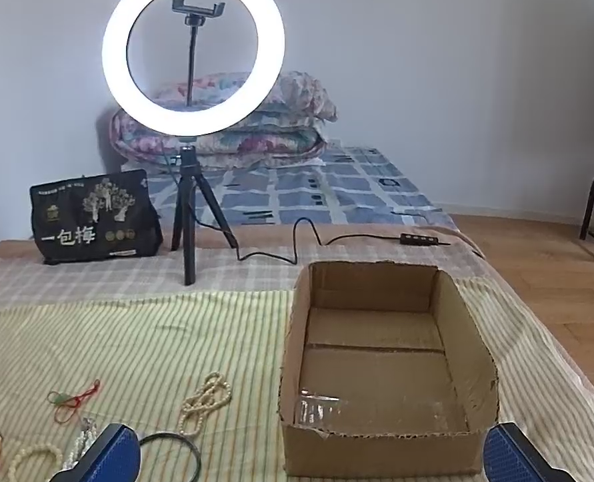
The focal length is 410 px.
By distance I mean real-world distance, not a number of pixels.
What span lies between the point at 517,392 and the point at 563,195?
6.415 feet

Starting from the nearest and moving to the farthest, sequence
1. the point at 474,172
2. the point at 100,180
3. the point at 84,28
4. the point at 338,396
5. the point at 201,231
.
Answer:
1. the point at 338,396
2. the point at 100,180
3. the point at 201,231
4. the point at 84,28
5. the point at 474,172

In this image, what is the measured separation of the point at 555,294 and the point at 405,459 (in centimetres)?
124.6

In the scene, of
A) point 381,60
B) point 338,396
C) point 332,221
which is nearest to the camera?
point 338,396

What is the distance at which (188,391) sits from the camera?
368 millimetres

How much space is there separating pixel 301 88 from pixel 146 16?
0.783 metres

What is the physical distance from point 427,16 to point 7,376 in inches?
74.05

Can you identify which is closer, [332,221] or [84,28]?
[332,221]

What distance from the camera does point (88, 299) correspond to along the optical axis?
0.534m

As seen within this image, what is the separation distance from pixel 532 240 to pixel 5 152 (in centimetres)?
195.5

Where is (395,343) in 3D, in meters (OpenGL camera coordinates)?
(0.107, -0.110, -0.426)

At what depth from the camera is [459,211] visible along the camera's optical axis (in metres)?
1.916

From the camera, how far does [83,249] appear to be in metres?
0.648

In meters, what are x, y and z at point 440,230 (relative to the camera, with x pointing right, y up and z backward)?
(0.287, 0.028, -0.793)

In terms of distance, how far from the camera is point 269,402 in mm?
356

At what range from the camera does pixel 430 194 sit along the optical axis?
1.886 m

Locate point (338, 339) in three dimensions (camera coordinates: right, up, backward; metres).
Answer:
(0.045, -0.107, -0.437)

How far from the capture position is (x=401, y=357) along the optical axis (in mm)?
406

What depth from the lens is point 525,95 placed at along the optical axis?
5.476 ft

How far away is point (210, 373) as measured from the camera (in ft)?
1.276

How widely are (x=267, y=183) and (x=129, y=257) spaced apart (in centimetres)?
57.1

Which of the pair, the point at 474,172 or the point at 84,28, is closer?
the point at 84,28

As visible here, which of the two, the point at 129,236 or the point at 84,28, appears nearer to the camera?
the point at 129,236
